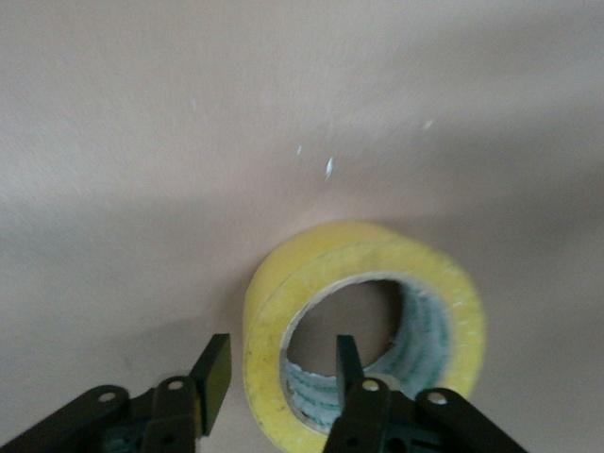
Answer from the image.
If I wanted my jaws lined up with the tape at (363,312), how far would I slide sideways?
right by 4.1 cm
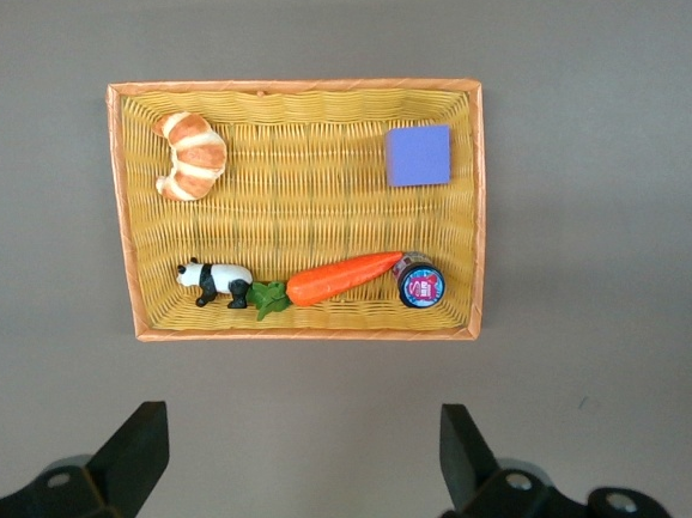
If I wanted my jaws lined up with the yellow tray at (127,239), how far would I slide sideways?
left by 21.7 cm
